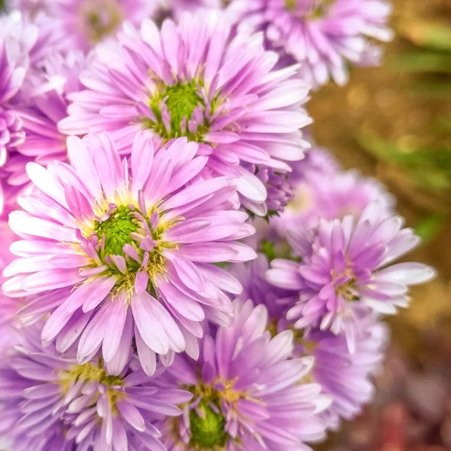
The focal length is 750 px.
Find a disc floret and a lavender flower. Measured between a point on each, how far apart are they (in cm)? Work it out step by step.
Disc floret: at (181, 110), depth ≈ 12.1 cm
Lavender flower: at (127, 249), depth ≈ 10.9 cm
Difference in the image plane ≈ 2.4 cm
Depth difference = 12.1 - 10.9 = 1.2 cm
Distance = √(difference in the image plane² + depth difference²) = √(2.4² + 1.2²) = 2.7 cm
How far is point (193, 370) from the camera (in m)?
0.121
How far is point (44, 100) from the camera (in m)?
0.124
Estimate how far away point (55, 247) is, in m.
0.111
